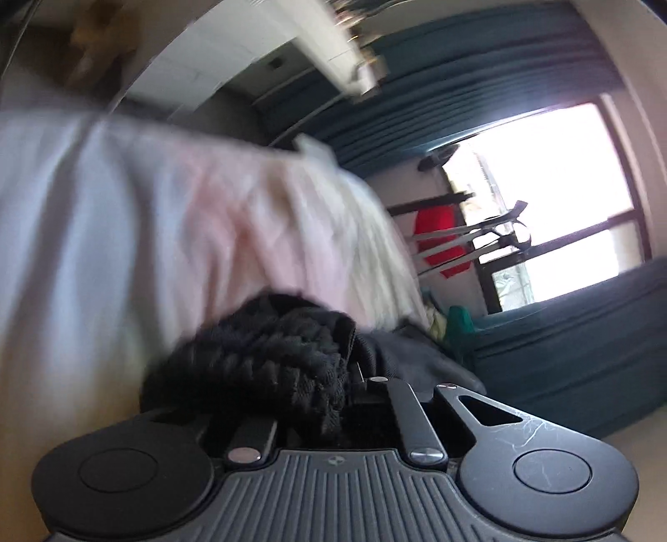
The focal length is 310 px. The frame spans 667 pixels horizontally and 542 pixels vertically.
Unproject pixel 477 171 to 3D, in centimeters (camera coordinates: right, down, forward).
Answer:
(96.8, -82.7, 196.2)

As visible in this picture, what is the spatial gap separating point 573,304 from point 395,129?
1.69 m

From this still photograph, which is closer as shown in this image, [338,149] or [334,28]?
[334,28]

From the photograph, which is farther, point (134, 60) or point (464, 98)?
point (464, 98)

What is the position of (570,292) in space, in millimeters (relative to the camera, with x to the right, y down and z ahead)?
(1563, 29, 1705)

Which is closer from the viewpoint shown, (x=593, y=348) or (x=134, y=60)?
(x=134, y=60)

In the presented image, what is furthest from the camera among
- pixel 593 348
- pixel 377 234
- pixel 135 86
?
pixel 593 348

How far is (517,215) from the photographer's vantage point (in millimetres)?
1268

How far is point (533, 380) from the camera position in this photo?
1.85 m

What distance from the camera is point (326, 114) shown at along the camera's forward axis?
6.342 ft

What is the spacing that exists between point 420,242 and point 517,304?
1.05 metres

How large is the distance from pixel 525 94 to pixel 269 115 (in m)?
1.83

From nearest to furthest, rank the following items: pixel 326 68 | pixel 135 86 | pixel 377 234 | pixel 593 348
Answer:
pixel 377 234
pixel 135 86
pixel 326 68
pixel 593 348

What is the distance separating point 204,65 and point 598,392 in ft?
10.04

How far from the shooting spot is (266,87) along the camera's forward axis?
5.984 ft

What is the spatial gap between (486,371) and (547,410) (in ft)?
2.11

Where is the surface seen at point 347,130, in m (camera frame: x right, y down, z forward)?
(0.047, -1.083, 1.960)

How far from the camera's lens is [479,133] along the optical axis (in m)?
1.88

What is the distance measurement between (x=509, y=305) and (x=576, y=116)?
5.332 ft

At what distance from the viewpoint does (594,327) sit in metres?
1.63

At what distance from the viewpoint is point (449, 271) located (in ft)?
5.36

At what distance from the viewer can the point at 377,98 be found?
72.49 inches

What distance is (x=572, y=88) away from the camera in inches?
56.35
